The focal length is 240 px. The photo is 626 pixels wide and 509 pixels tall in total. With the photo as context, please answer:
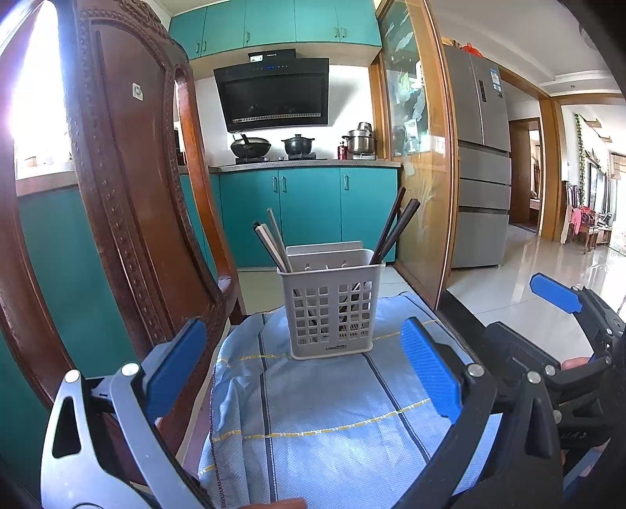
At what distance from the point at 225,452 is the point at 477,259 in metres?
2.052

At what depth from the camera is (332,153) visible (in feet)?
6.521

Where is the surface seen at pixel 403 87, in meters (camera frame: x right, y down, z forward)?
(0.699, -1.142, 1.278)

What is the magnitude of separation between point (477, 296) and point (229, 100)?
235.4cm

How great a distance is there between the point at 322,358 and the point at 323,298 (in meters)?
0.110

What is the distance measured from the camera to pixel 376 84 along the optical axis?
1.716m

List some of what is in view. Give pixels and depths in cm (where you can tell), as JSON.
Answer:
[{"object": "grey slotted utensil holder", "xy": [331, 303], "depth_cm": 33.2}, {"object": "fridge", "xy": [481, 165], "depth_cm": 134.6}, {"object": "glass sliding door", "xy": [423, 156]}, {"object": "blue checked cloth", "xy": [333, 415], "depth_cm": 25.2}]

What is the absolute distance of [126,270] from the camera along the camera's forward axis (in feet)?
0.569

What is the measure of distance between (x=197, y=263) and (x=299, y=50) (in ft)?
6.578

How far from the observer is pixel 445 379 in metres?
0.067

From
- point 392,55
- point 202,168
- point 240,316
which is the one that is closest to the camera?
point 202,168

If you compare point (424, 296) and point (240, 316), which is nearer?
point (240, 316)

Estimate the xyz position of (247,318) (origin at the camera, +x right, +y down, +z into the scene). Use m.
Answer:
(-0.108, 0.130, 0.455)

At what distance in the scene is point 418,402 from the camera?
0.811 feet

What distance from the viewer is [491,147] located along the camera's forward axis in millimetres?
1292

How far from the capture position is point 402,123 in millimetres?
1442

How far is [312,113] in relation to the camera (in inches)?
70.94

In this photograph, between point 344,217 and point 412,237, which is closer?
point 412,237
